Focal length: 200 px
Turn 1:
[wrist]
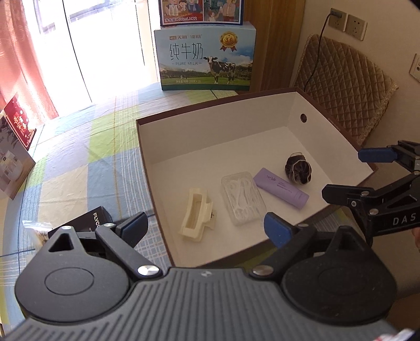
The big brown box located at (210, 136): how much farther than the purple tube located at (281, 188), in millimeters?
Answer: Roughly 60 mm farther from the camera.
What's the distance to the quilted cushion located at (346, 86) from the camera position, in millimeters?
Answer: Maybe 527 mm.
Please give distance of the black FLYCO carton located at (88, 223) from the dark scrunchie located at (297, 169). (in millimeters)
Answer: That's roughly 360 mm.
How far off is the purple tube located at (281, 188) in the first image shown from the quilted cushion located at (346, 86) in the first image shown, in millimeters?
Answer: About 538 mm apart.
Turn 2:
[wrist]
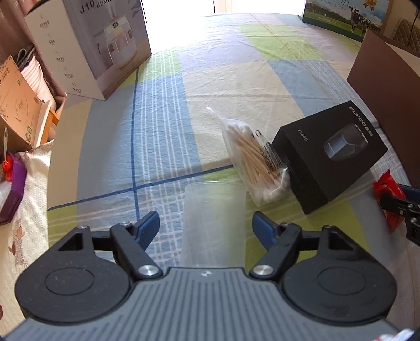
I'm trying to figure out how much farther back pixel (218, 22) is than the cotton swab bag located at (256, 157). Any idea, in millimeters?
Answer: Roughly 207 mm farther from the camera.
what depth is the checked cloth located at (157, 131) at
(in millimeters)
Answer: It's about 214 mm away.
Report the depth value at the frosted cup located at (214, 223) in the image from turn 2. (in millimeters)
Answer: Depth: 165 mm.
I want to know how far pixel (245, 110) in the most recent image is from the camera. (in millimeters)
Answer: It's 225 mm away.
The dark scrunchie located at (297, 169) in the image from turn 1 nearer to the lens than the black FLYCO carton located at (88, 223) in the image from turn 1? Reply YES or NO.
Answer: NO
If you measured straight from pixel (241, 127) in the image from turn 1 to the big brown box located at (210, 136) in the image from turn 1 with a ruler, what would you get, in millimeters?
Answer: Straight line: 71 mm.
